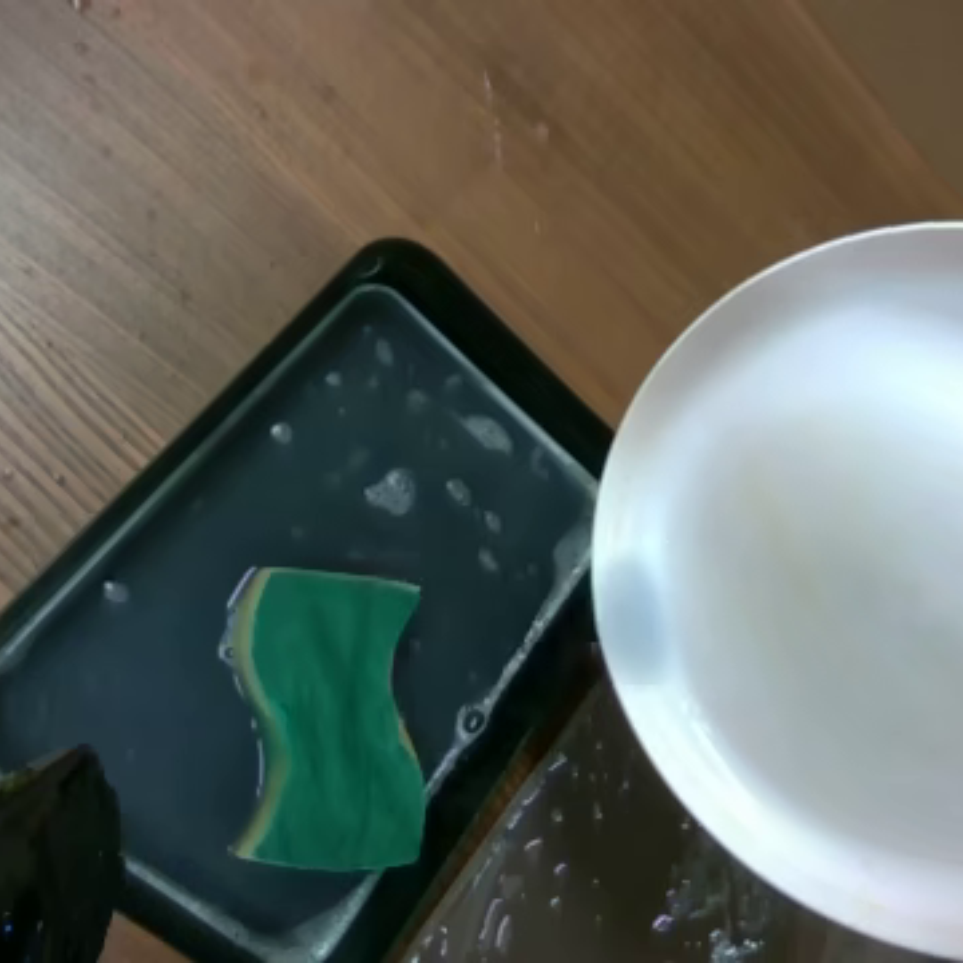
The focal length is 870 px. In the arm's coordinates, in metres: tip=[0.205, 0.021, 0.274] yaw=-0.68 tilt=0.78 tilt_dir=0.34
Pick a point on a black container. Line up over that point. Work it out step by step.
Black container: at (94, 643)
Spot straight below the gripper: (214, 681)
Gap right in the picture ~ -0.044 m
Gap up in the picture ~ 0.015 m
Picture right, in the arm's axes = (cos(yaw), sin(yaw)) = (cos(-0.68), sin(-0.68)) = (0.778, -0.629)
Picture up, in the arm's axes = (-sin(yaw), cos(yaw)) = (0.629, 0.778)
Move = gap right * picture right + gap up * picture up = -0.044 * (0.778, -0.629) + 0.015 * (0.629, 0.778) = (-0.025, 0.039) m
Target = tip + move = (0.205, 0.021) + (-0.025, 0.039) = (0.180, 0.060) m
Distance to move = sqrt((-0.025)**2 + 0.039**2) = 0.046 m
Lined up to begin with (within 0.02 m)? 0.046 >= 0.02, so no
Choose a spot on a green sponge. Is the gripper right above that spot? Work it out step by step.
Green sponge: at (330, 718)
Spot straight below the gripper: (214, 681)
Gap right in the picture ~ 0.045 m
Gap up in the picture ~ -0.014 m
Picture right, in the arm's axes = (cos(yaw), sin(yaw)) = (cos(-0.68), sin(-0.68)) = (0.778, -0.629)
Picture up, in the arm's axes = (-sin(yaw), cos(yaw)) = (0.629, 0.778)
Move = gap right * picture right + gap up * picture up = 0.045 * (0.778, -0.629) + (-0.014) * (0.629, 0.778) = (0.026, -0.039) m
Target = tip + move = (0.205, 0.021) + (0.026, -0.039) = (0.231, -0.018) m
Distance to move = sqrt(0.026**2 + (-0.039)**2) = 0.047 m
Lined up (within 0.02 m)? 0.047 >= 0.02, so no
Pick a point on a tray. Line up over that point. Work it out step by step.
Tray: at (589, 857)
Spot straight below the gripper: (214, 681)
Gap right in the picture ~ 0.175 m
Gap up in the picture ~ -0.082 m
Picture right, in the arm's axes = (cos(yaw), sin(yaw)) = (cos(-0.68), sin(-0.68)) = (0.778, -0.629)
Picture up, in the arm's axes = (-sin(yaw), cos(yaw)) = (0.629, 0.778)
Move = gap right * picture right + gap up * picture up = 0.175 * (0.778, -0.629) + (-0.082) * (0.629, 0.778) = (0.085, -0.174) m
Target = tip + move = (0.205, 0.021) + (0.085, -0.174) = (0.290, -0.153) m
Distance to move = sqrt(0.085**2 + (-0.174)**2) = 0.194 m
Lined up to begin with (within 0.02 m)? 0.194 >= 0.02, so no
